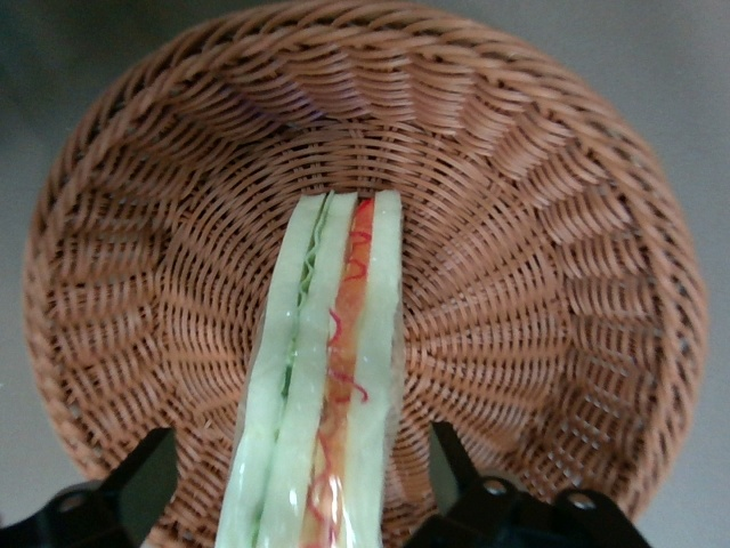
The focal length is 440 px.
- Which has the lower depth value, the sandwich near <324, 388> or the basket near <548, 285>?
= sandwich
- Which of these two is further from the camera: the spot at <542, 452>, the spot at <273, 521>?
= spot at <542, 452>
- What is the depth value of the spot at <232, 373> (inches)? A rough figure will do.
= 10
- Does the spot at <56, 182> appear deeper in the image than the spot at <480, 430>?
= no
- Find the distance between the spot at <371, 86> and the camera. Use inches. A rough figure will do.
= 7
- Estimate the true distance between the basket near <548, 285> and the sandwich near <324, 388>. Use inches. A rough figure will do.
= 5
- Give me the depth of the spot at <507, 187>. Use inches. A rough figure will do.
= 8
